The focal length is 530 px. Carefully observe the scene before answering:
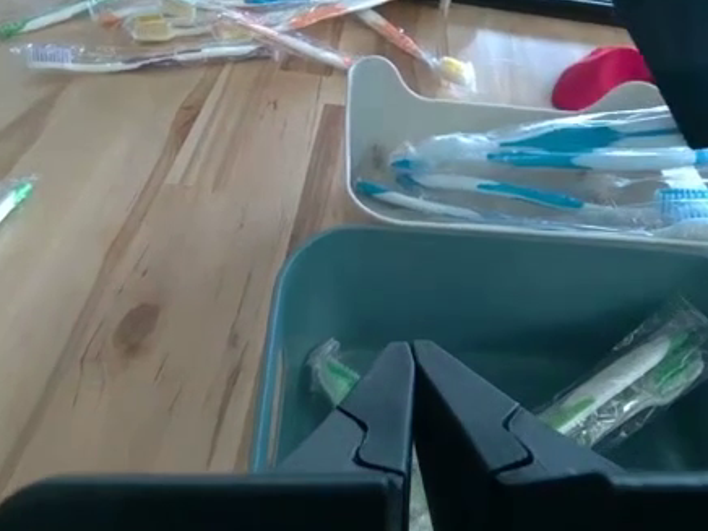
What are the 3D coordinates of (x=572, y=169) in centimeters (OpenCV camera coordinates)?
(12.1, -5.3, 28.9)

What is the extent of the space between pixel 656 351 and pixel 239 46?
383 mm

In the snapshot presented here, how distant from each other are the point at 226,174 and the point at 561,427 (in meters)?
0.249

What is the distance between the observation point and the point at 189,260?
11.66 inches

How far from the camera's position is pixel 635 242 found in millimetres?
223

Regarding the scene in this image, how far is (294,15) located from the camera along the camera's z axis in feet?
1.560

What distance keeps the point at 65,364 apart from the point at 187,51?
0.938 feet

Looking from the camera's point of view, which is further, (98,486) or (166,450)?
(166,450)

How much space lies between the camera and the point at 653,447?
0.236 metres

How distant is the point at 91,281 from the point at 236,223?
8.5 centimetres

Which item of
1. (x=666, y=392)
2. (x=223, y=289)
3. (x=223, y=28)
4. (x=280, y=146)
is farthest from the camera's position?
(x=223, y=28)

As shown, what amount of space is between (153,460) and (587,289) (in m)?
0.204

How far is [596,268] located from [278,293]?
0.139 metres

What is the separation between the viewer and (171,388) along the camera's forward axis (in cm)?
24.6

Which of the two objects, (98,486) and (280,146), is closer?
(98,486)

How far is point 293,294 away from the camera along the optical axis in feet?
0.683

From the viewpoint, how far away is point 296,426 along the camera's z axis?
225mm

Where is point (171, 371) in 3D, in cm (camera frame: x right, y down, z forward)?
(-8.7, 5.0, 25.2)

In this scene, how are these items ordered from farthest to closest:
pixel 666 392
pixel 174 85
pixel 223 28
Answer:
pixel 223 28 → pixel 174 85 → pixel 666 392

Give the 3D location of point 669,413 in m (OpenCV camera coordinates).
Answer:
(0.149, 0.070, 0.242)

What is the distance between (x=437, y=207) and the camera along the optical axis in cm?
31.6

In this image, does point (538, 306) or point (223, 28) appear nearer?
point (538, 306)

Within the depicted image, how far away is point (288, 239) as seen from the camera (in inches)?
12.33
